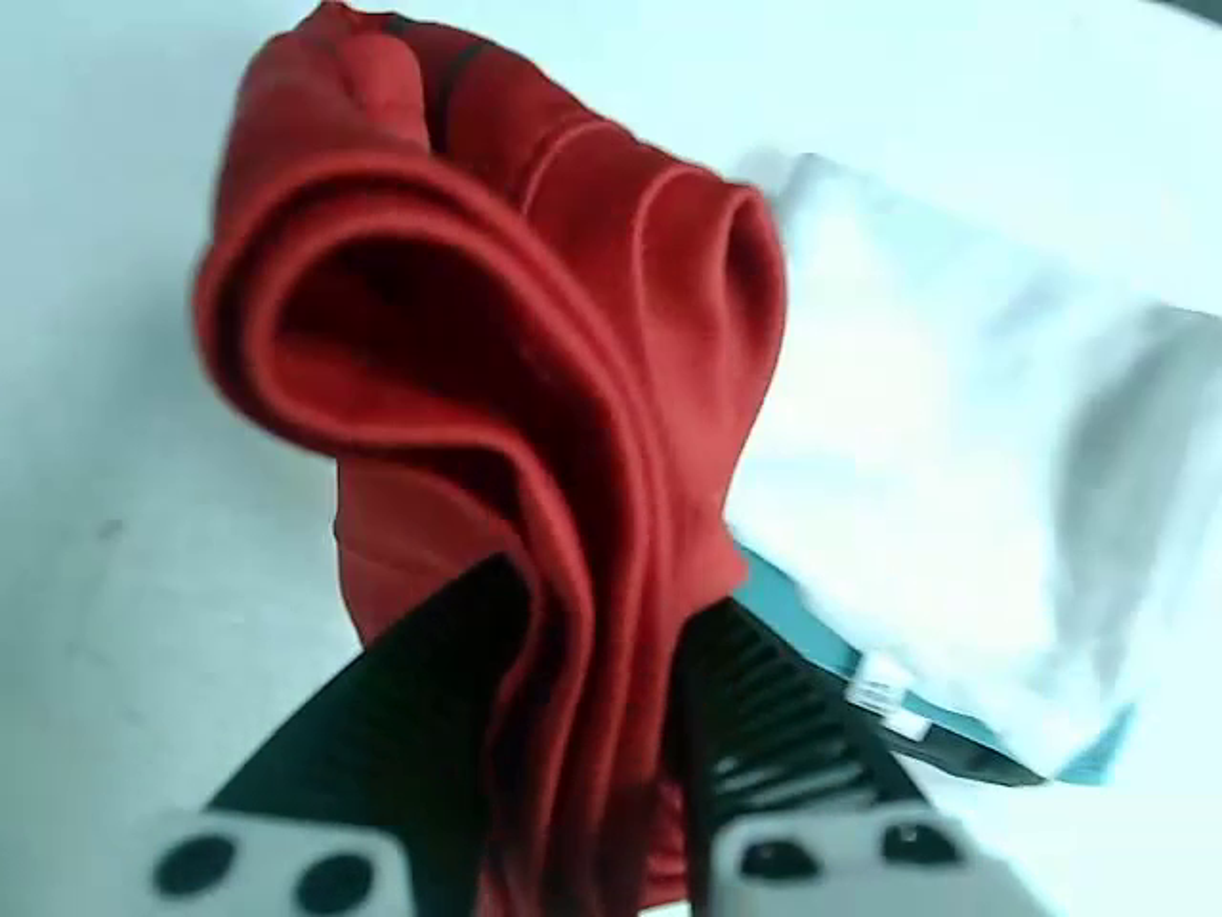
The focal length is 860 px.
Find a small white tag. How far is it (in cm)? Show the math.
Location: (881, 682)
Endpoints: (856, 672), (903, 696)
Apparent size = √((903 − 856)² + (696 − 672)²) = 53 px
Physical size ≈ 1.6 cm
Distance = focal length × physical size ÷ apparent size = 860 × 1.6 ÷ 53 = 26.0 cm
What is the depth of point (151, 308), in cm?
27.6
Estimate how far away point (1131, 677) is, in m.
0.247
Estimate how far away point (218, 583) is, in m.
0.274
